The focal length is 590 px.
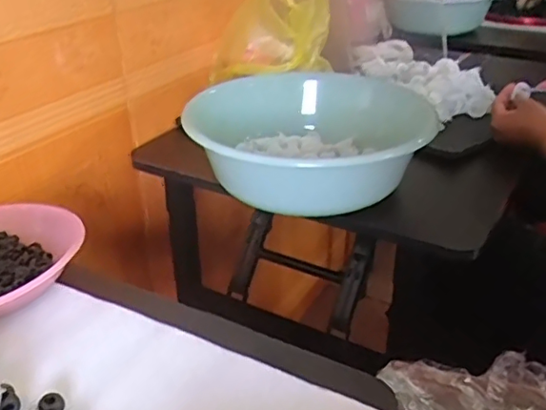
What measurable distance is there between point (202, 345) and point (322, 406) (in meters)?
0.11

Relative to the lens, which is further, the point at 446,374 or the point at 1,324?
the point at 446,374

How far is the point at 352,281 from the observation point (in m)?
0.78

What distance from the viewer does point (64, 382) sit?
1.442ft

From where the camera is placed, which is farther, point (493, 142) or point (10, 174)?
point (493, 142)

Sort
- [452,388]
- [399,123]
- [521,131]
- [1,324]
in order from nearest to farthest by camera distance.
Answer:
[1,324] < [452,388] < [399,123] < [521,131]

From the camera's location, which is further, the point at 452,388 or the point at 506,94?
the point at 506,94

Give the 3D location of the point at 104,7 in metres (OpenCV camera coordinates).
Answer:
(-0.211, -0.248, 0.736)

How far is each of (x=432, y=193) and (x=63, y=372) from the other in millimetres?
518

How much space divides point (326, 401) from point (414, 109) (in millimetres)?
388

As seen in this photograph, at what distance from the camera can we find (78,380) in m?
0.44

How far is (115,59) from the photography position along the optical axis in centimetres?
77.7

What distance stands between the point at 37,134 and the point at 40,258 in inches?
7.47

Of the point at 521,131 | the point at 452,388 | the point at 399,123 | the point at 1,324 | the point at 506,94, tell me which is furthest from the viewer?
the point at 506,94

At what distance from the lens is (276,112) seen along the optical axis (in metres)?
0.78

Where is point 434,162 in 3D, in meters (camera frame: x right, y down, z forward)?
(0.208, -0.055, 0.755)

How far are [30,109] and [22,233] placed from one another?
153mm

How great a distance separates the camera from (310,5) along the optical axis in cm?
81.8

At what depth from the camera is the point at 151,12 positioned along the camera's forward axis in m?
0.82

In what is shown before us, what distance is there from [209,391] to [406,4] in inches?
33.25

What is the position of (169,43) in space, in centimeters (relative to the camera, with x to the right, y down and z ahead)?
(-15.3, -23.7, 86.3)

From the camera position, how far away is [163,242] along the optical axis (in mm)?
941

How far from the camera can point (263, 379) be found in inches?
16.87
